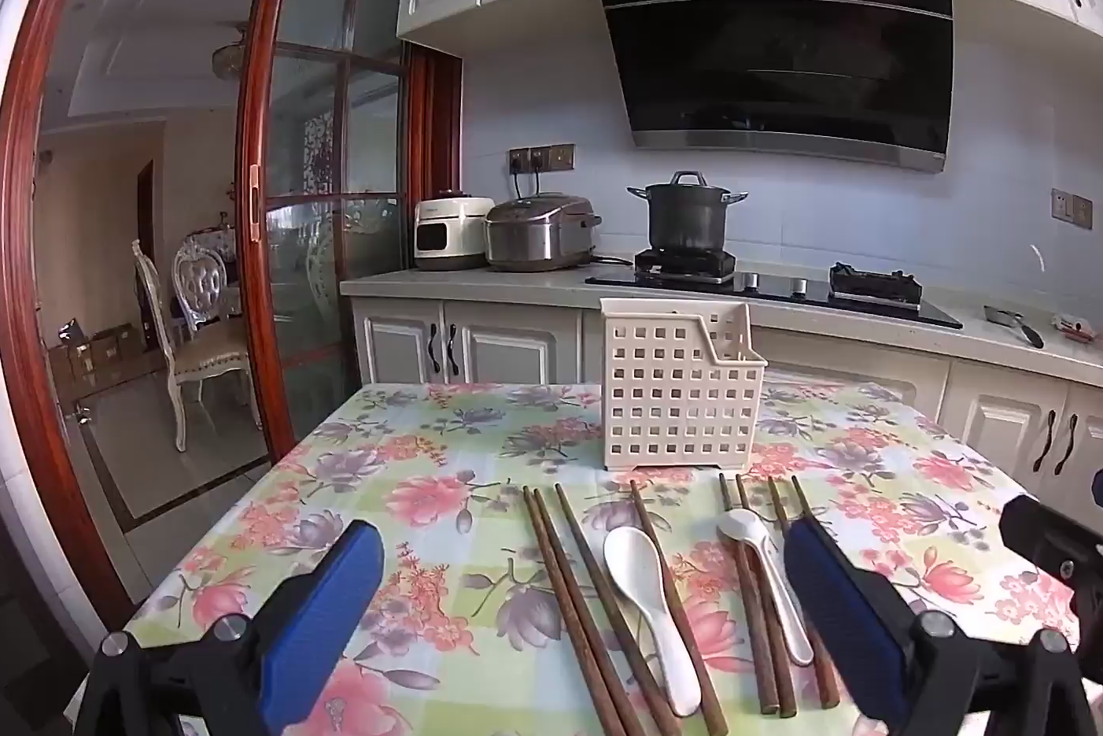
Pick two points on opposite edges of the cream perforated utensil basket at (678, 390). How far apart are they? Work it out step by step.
Actual size: about 14.4 cm
Edge pixels: (603, 385), (761, 387)
Size in the image = sqrt((761 - 603)^2 + (387 - 385)^2) = 158 px
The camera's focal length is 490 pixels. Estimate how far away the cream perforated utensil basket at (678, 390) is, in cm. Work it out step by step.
Depth = focal length * actual size / size in the image = 490 * 14.4 / 158 = 44.7 cm
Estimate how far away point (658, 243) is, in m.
1.115
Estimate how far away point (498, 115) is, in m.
1.559
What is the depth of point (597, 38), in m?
1.312
